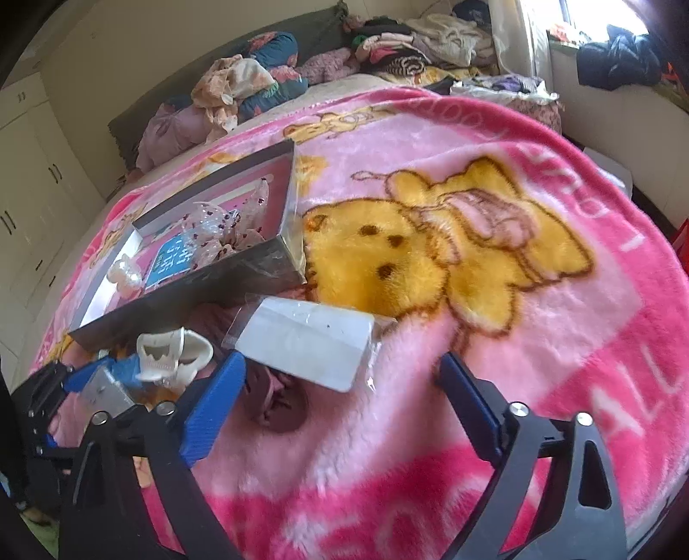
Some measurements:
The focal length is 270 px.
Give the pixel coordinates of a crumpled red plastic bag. I can't find the crumpled red plastic bag in this picture.
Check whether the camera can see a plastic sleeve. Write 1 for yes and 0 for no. 1
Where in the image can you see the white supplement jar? I can't spot any white supplement jar.
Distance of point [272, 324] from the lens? 0.136 m or so.
